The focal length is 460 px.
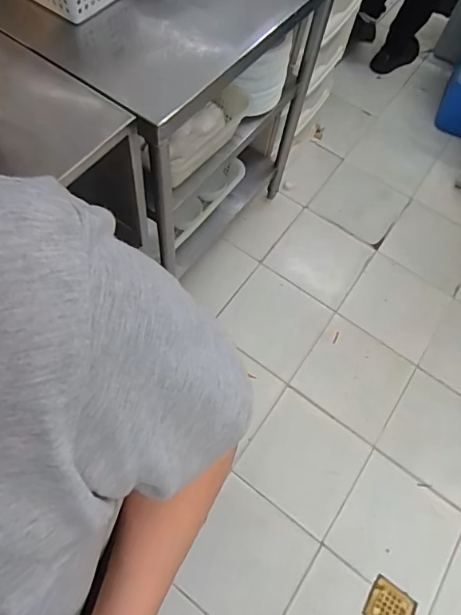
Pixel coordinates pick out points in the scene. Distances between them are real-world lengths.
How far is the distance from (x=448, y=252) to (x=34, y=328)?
1.71 m

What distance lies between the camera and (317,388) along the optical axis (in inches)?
55.28

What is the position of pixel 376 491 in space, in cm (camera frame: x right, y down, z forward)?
(40.1, 50.4, 130.4)

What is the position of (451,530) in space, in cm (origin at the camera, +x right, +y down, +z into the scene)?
(58.1, 58.7, 126.6)

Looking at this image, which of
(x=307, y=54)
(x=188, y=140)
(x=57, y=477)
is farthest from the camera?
(x=307, y=54)

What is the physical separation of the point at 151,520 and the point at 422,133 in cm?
191.1

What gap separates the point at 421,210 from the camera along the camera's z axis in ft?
5.62

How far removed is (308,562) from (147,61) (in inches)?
48.91

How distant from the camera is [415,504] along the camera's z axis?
1.29 m

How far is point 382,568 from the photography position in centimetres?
121.9

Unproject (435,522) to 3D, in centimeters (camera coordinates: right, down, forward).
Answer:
(54.3, 56.9, 127.4)

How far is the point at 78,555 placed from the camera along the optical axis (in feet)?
0.76

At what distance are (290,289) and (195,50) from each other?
838 millimetres

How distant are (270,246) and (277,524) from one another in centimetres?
85.2

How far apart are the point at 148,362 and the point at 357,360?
1329 mm

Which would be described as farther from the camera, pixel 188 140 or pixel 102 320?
pixel 188 140

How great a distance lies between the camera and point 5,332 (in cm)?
13.8

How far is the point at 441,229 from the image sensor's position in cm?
166.8

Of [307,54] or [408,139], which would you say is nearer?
[307,54]

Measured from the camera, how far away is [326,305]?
1.51 metres

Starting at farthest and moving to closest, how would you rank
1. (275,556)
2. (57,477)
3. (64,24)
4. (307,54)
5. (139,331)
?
(275,556), (307,54), (64,24), (139,331), (57,477)

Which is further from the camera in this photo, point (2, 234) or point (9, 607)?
point (9, 607)

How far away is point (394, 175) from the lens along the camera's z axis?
177.1 cm
